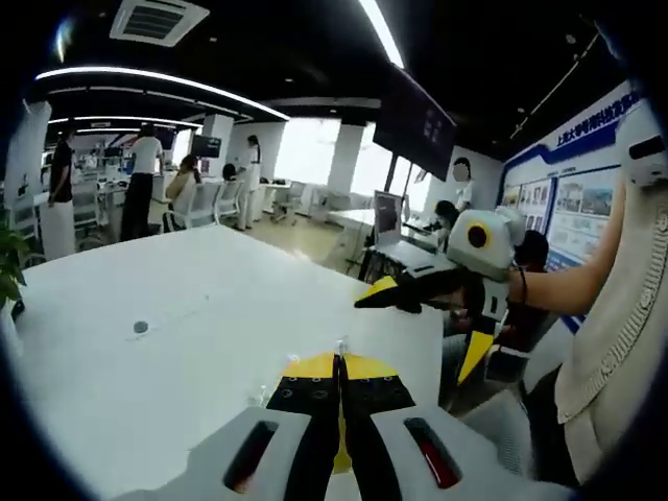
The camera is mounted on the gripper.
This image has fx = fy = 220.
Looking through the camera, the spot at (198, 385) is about 27 cm away.
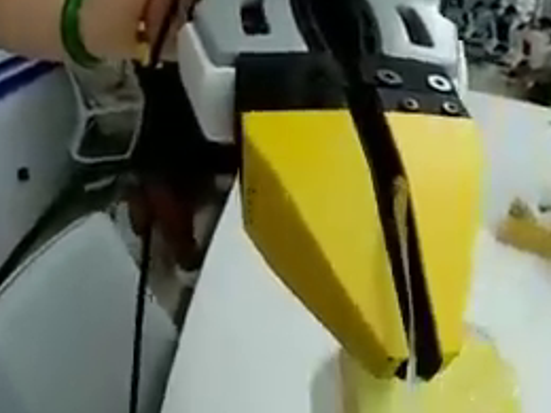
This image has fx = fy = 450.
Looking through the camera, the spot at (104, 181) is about 224 cm away.
